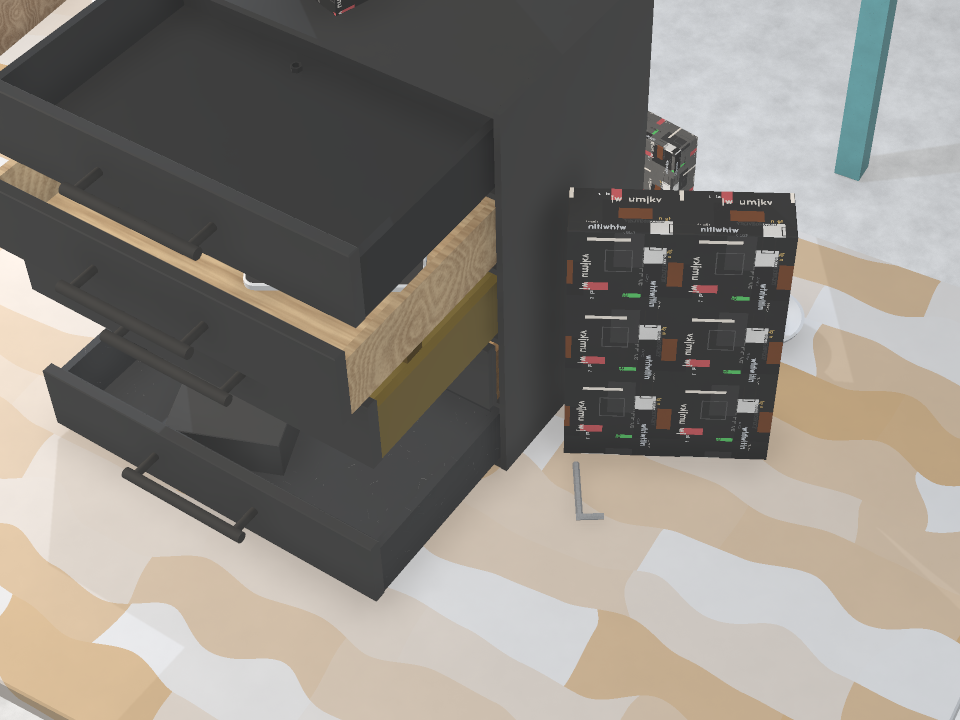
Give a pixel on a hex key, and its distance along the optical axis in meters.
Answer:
[579,497], 1.676 meters

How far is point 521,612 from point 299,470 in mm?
257

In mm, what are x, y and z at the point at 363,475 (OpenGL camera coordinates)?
(-108, -107, -1695)

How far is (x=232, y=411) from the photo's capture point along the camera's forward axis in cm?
169.4

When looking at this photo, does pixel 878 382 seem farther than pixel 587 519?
Yes

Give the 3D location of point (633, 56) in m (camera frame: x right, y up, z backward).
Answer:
(0.131, 0.259, -1.562)

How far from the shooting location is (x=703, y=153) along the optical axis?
341.8 cm

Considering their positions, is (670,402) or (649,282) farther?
(670,402)

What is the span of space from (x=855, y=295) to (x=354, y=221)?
2.084 ft

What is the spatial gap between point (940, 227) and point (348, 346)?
2.112 metres

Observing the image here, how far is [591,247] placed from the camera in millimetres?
1522

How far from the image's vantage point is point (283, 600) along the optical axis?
1.612 metres

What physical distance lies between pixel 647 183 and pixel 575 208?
0.984ft

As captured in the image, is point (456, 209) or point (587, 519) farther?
point (587, 519)

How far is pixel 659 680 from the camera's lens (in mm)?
1547

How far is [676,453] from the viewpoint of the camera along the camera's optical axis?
1709 millimetres

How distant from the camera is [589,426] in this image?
5.540 feet

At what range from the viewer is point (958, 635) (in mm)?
1571
